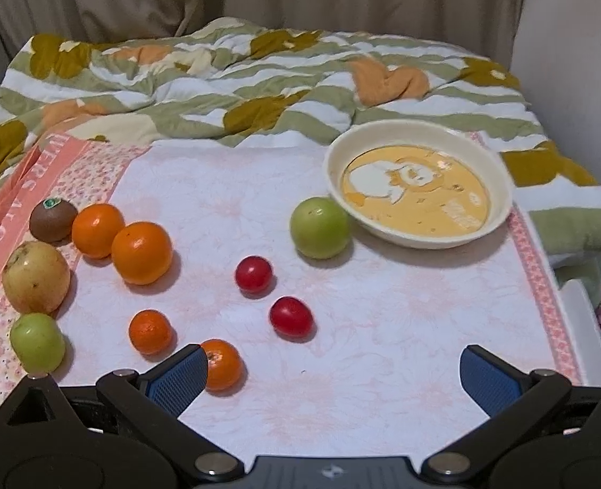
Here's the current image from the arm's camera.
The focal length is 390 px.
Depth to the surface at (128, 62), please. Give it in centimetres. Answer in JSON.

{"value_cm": 103.2}

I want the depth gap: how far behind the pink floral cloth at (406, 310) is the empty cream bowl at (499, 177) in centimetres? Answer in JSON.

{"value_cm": 7.2}

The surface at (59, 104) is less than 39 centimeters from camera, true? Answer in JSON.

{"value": false}

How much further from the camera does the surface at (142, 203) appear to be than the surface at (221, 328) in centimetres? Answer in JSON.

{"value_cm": 10.8}

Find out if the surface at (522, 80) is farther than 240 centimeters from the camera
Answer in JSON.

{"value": false}

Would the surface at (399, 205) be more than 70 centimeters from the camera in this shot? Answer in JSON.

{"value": false}

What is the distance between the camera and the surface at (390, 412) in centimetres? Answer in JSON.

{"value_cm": 26.6}

